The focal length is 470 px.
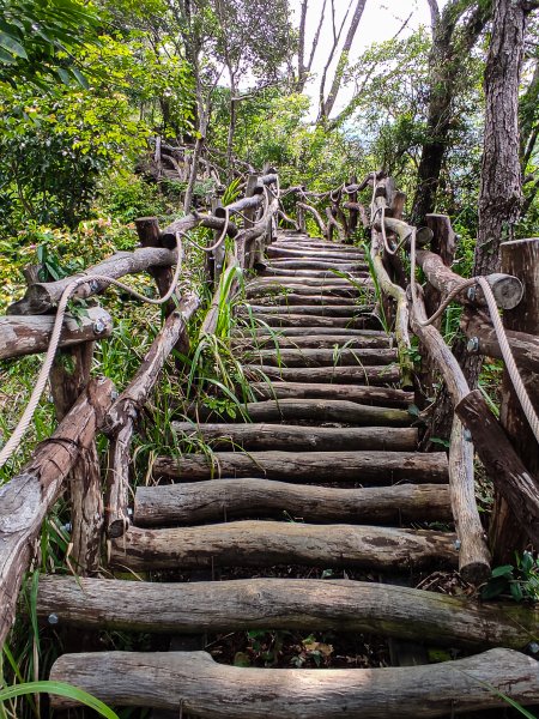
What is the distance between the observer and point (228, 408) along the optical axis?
2500mm

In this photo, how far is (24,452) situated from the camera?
2080mm

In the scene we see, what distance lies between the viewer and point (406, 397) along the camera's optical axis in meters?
2.74

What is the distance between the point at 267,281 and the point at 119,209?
4.91 m

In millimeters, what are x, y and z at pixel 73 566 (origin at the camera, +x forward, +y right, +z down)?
(1543, -643, 678)

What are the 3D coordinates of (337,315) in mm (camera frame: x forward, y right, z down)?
(4090, 589, -380)

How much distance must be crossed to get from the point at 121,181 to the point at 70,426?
7.11 metres

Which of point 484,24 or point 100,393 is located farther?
point 484,24

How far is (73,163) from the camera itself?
6031mm

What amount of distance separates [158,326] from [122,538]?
166 cm

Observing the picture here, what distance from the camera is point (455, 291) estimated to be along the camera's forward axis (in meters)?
1.50

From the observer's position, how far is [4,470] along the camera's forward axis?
2.00 meters

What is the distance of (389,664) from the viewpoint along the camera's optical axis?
4.93 ft

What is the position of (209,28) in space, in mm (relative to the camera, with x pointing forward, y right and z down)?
(7410, -953, -5219)

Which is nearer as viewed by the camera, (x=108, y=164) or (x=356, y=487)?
(x=356, y=487)

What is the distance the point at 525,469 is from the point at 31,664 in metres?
1.56

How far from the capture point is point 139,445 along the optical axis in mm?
2201

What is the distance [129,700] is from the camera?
128 centimetres

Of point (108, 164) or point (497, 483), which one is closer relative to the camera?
point (497, 483)

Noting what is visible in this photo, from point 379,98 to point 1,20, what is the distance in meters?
6.29

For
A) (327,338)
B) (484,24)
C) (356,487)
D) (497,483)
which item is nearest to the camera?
(497,483)

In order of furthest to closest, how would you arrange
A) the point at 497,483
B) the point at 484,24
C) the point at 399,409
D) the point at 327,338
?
1. the point at 484,24
2. the point at 327,338
3. the point at 399,409
4. the point at 497,483

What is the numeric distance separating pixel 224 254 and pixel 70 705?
9.51 ft
